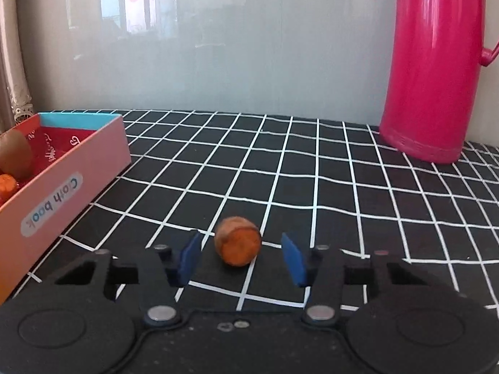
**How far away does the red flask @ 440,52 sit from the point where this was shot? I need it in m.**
0.226 metres

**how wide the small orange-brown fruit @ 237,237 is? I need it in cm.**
3.0 centimetres

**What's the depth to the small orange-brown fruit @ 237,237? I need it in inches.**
6.3 inches

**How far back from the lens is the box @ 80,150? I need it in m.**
0.202 metres

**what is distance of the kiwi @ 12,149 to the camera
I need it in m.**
0.222 metres

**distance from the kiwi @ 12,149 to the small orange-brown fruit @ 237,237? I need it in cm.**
27.4 centimetres

